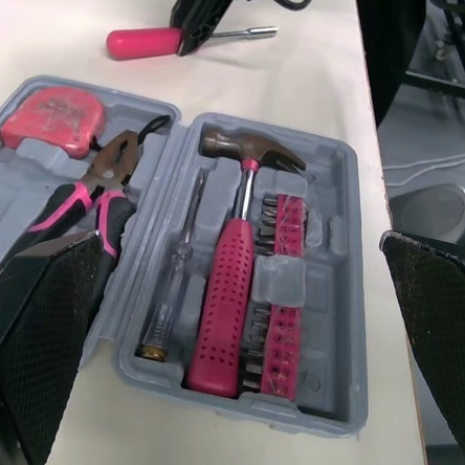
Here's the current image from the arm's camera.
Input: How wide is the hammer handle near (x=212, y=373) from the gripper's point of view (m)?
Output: 0.022 metres
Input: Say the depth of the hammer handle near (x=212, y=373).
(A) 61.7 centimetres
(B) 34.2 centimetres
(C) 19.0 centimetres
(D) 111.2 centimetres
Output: C
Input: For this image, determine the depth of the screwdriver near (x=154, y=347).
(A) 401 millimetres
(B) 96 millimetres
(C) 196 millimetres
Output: C
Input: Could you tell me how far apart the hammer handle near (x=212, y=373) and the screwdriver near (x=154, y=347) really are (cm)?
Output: 3.0 centimetres
